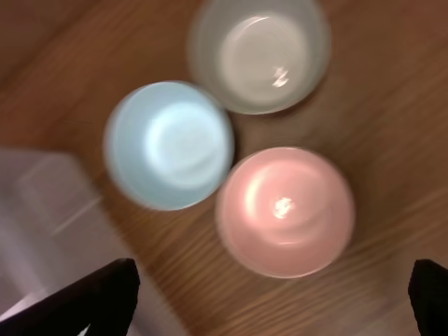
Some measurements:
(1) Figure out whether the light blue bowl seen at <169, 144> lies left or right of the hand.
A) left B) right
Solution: A) left
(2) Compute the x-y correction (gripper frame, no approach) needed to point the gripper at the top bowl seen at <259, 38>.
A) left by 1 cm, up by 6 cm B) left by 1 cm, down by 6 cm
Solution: A) left by 1 cm, up by 6 cm
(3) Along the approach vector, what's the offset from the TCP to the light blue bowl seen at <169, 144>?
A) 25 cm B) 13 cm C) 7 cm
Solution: A) 25 cm
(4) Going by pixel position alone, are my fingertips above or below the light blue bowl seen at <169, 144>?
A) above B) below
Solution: B) below
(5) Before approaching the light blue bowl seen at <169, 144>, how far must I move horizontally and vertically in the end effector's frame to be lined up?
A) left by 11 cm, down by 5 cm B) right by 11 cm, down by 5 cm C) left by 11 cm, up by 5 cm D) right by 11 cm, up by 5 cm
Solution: A) left by 11 cm, down by 5 cm
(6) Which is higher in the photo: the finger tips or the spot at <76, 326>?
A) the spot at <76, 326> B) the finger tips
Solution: B) the finger tips
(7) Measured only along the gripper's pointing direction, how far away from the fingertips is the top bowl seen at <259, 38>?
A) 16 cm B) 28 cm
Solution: B) 28 cm
